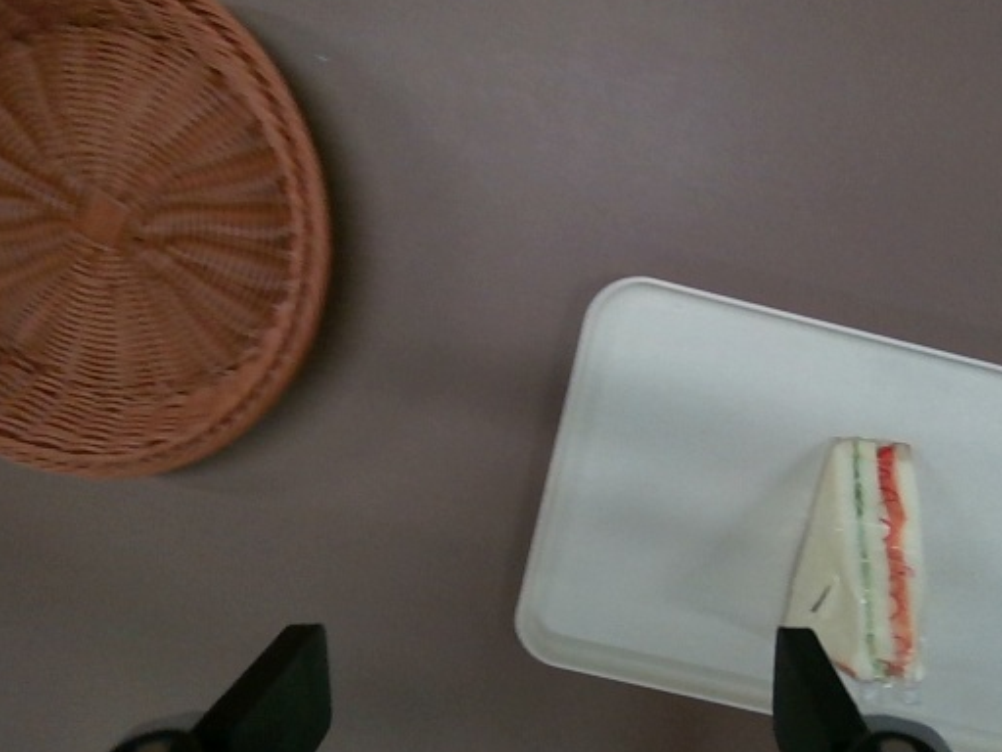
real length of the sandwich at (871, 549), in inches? My estimate is 5.7 inches.
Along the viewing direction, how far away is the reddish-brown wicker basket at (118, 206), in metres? Estimated at 0.445 metres.
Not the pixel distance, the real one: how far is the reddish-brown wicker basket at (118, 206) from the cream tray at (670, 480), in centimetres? I get 37.1 centimetres.
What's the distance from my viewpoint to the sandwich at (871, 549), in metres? Looks like 0.435 metres.
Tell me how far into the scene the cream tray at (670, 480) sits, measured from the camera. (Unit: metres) It's about 0.489 metres away.
